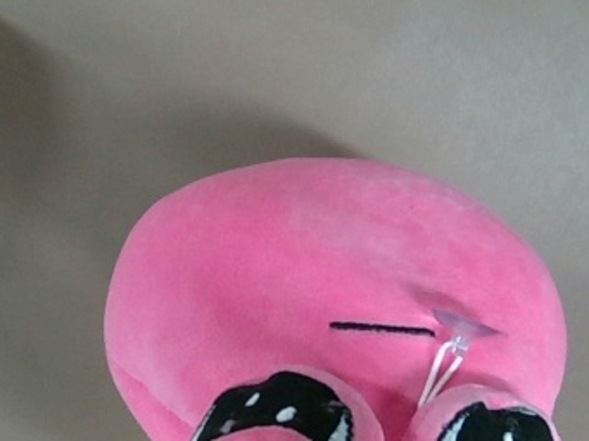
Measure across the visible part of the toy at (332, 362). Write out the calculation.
Physical span ≈ 16.2 cm
Endpoints: (105, 317), (553, 406)
Span in the image = √((553 - 105)² + (406 - 317)²) = 457 px
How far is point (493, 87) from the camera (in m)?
0.42
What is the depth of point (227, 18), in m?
0.43
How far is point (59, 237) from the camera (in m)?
0.48
